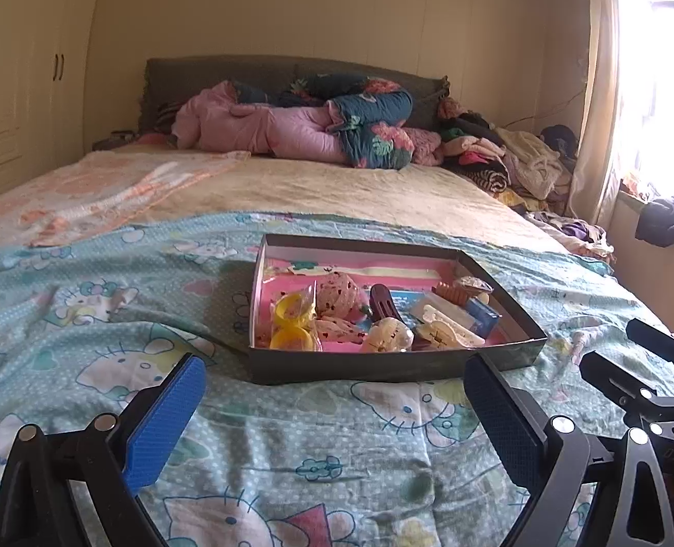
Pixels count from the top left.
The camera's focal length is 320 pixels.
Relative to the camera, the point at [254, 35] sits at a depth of 177.0 cm.
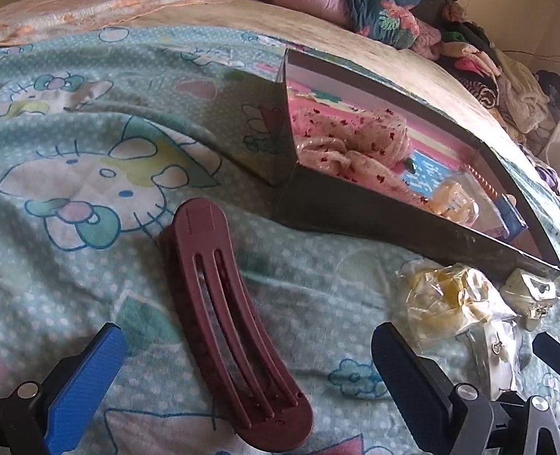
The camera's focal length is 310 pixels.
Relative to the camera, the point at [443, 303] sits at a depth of 14.8 cm.
